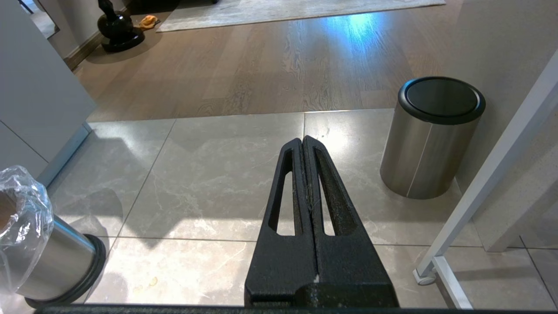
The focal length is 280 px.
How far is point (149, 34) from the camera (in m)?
1.967
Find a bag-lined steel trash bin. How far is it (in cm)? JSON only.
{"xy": [440, 106], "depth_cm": 70.6}
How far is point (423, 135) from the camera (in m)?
0.701
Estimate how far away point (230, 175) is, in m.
1.021
